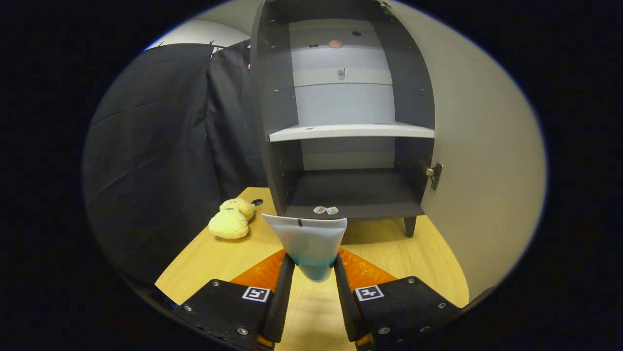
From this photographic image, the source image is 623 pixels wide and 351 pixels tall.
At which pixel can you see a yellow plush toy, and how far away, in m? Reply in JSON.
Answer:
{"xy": [231, 219], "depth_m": 0.401}

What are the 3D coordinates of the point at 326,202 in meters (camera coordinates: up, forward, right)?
(-0.055, 0.367, 0.025)

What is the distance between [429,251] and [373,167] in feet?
1.196

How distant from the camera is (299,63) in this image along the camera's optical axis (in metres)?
0.407

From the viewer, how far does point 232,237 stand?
398mm

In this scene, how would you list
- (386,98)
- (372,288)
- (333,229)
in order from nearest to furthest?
(372,288) → (333,229) → (386,98)

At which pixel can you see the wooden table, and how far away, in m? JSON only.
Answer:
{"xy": [219, 258], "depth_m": 0.341}

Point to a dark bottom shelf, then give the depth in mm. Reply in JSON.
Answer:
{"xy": [353, 193], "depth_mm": 393}

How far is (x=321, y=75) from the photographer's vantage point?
42.6cm

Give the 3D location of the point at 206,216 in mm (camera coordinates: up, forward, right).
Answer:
(-243, 786, -668)

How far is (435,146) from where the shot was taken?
232 millimetres

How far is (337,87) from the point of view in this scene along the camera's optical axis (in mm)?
443

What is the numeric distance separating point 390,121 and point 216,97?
0.934 metres

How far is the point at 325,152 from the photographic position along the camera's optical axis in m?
0.529

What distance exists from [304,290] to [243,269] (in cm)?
16.9

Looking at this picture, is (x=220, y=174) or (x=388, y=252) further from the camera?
(x=220, y=174)

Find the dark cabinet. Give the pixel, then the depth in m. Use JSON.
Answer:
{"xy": [273, 122], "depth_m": 0.295}

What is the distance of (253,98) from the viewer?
0.763 ft

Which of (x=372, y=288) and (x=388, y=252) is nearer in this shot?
(x=372, y=288)

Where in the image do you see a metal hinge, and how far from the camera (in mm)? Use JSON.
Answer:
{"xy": [434, 174], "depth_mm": 243}

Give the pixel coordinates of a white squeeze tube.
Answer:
(307, 239)

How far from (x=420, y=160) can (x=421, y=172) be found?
31mm

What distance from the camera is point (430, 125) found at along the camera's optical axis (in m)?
0.257
